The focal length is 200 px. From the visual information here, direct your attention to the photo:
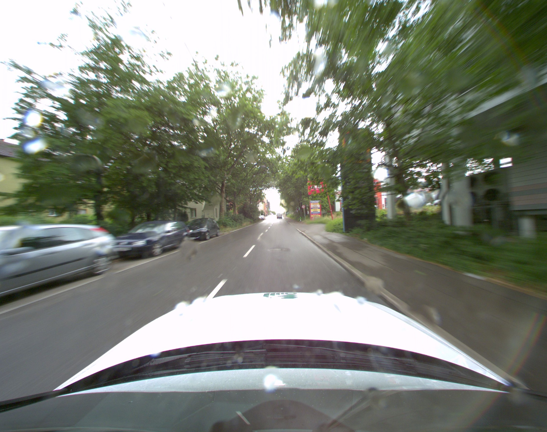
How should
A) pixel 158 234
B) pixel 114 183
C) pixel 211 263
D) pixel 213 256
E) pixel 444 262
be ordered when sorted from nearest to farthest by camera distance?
pixel 444 262
pixel 211 263
pixel 213 256
pixel 158 234
pixel 114 183

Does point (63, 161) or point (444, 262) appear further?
point (63, 161)

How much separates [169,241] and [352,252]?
26.1ft

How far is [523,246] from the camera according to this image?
4.02m

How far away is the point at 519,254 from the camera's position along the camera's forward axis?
4064 mm

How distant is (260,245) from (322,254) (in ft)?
11.9

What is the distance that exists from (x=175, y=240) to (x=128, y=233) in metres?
1.92

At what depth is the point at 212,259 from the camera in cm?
746

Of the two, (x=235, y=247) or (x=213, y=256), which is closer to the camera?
(x=213, y=256)

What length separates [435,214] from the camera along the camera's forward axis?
64.4 feet

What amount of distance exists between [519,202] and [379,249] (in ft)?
32.8

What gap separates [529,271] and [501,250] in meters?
0.69

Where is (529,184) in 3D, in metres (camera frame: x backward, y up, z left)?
(-10.64, 1.58, -13.09)

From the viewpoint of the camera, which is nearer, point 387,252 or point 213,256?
point 387,252

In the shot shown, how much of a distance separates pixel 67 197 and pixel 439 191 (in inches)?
1146

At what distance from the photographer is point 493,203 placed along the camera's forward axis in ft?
41.4

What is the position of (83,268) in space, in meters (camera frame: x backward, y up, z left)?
(-5.31, -1.38, 5.04)

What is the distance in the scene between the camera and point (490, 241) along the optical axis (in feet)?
17.1

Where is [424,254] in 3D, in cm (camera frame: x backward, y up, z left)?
(-595, -114, -429)

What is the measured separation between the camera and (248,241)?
40.0 feet

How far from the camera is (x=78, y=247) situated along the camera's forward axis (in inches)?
203

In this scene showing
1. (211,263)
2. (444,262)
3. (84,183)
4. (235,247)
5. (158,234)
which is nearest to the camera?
(444,262)

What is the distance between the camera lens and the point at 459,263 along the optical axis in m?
4.83
